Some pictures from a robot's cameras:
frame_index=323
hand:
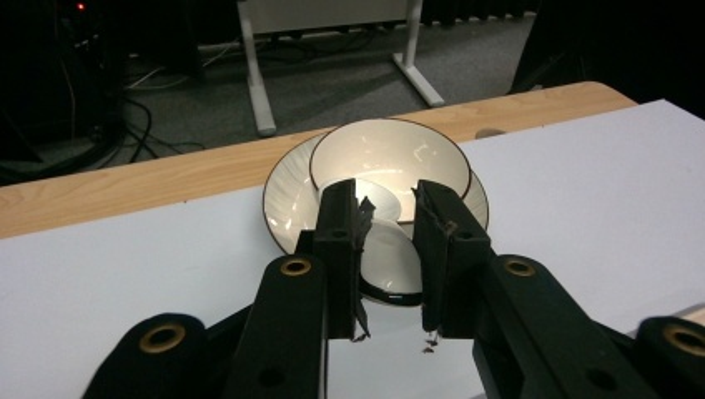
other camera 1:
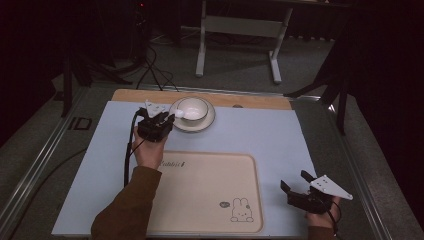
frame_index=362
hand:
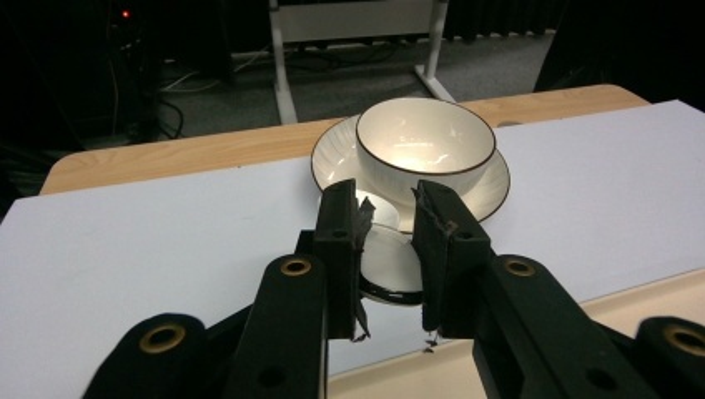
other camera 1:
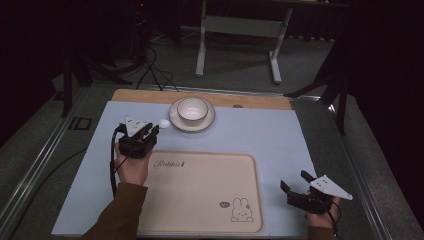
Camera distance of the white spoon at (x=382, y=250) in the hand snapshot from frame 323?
0.10 m
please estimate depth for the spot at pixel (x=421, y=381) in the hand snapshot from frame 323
0.22 m
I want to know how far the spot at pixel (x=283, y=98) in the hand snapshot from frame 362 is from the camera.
1.64 m
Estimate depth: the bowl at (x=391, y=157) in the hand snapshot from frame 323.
0.30 m
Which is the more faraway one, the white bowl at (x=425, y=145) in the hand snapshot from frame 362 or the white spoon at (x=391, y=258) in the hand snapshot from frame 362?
the white bowl
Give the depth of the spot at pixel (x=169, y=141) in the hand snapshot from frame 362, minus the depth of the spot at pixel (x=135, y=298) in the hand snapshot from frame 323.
0.17 m
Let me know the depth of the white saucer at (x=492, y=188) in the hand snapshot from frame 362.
0.32 m
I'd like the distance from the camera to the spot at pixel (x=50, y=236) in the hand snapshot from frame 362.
0.30 m
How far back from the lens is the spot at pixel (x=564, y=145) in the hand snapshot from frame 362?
0.42 m
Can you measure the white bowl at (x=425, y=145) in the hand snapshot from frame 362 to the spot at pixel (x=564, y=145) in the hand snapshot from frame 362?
0.19 m
